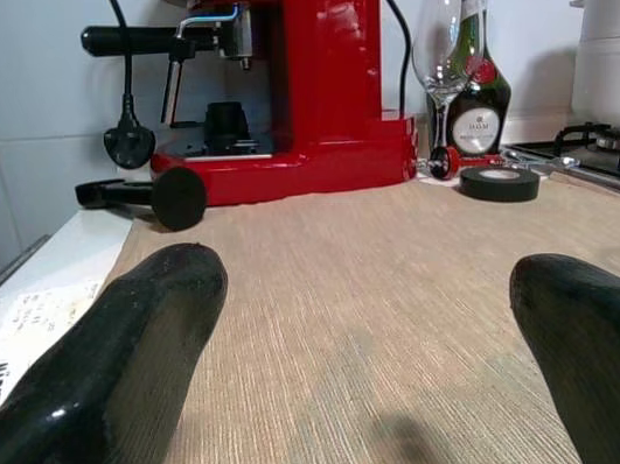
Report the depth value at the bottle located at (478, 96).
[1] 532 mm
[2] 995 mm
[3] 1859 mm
[1] 532 mm
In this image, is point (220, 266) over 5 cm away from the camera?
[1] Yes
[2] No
[1] Yes
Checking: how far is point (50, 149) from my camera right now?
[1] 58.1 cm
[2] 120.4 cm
[1] 58.1 cm
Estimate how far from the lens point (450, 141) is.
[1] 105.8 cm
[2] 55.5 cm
[2] 55.5 cm
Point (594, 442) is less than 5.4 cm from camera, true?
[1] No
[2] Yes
[1] No
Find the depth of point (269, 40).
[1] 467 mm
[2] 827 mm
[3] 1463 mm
[1] 467 mm
